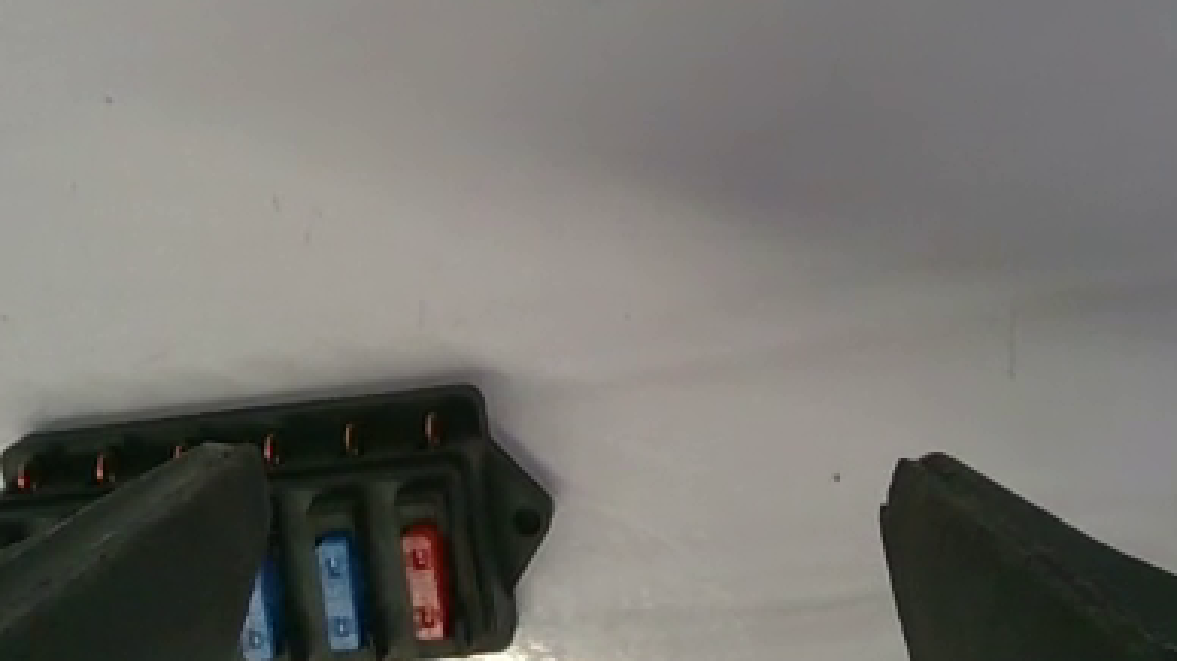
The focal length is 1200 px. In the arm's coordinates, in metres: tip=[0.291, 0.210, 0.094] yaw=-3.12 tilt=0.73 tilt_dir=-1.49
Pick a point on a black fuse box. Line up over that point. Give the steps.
Black fuse box: pixel (411, 523)
Where the gripper would land: (594, 364)
Error right in the picture ≈ -0.028 m
Error up in the picture ≈ -0.022 m
Picture right, in the arm's axes = (cos(yaw), sin(yaw)) = (cos(-3.12), sin(-3.12)) = (-1.000, -0.022)
Picture up, in the arm's axes = (-sin(yaw), cos(yaw)) = (0.022, -1.000)
Move = error right × picture right + error up × picture up = -0.028 × (-1.000, -0.022) + (-0.022) × (0.022, -1.000) = (0.028, 0.023) m
New position = tip + move = (0.291, 0.210) + (0.028, 0.023) = (0.319, 0.233) m
Length of the move = √(0.028² + 0.023²) = 0.036 m
Already lined up (within 0.02 m)? 0.036 ≥ 0.02, so no
